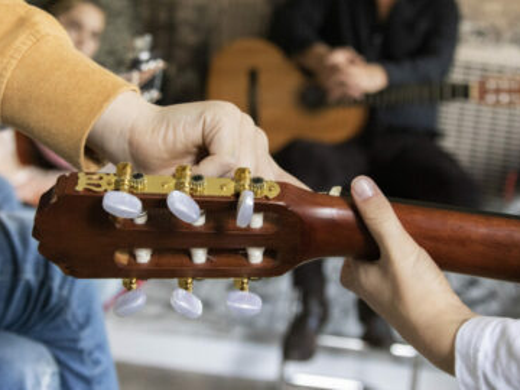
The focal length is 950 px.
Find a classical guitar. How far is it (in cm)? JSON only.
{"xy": [308, 107], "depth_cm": 288.2}
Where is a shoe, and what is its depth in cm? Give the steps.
Pixel: (305, 330)
Edge pixels: (292, 358), (322, 296)
Span in pixels = √((322 - 292)² + (358 - 296)²) = 69 px
Real span ≈ 18.9 cm
Distance from the camera = focal length · real span / span in pixels = 950 · 18.9 / 69 = 260.2 cm
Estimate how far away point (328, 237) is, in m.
1.350
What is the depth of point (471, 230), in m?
1.368
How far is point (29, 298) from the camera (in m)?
1.628
